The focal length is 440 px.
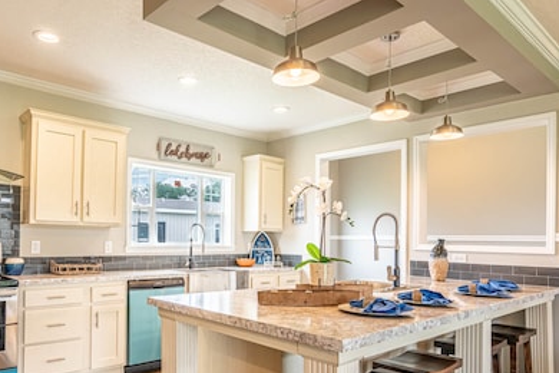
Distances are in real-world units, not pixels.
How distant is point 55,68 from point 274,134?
9.92ft

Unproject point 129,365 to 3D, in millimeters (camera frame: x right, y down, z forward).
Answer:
(-1361, 1620, 3697)

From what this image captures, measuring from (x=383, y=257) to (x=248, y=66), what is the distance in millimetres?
3709

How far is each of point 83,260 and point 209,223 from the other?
174cm

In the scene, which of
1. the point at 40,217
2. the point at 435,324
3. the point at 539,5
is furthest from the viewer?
the point at 40,217

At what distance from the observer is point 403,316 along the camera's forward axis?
6.23ft

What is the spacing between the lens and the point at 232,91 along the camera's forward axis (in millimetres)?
4184

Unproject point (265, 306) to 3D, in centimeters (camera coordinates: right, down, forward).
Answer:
(-7, 58, 209)

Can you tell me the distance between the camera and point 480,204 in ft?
17.1

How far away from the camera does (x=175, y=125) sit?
499 cm

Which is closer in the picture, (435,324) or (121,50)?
(435,324)

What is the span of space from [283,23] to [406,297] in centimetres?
185

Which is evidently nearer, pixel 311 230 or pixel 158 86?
pixel 158 86

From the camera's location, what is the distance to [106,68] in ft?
11.7

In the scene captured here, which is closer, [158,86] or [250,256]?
[158,86]

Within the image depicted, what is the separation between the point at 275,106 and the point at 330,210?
252 cm

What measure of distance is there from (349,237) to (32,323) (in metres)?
4.80

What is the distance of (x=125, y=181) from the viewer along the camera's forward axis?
4.36 metres

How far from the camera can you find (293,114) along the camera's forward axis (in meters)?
5.01

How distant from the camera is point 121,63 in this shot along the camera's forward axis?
11.4 feet

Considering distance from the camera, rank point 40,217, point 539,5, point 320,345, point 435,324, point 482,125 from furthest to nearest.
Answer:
point 482,125, point 40,217, point 539,5, point 435,324, point 320,345

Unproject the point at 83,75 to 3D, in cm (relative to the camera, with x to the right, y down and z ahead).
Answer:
(-171, -96, 370)

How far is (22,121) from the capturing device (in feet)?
12.1
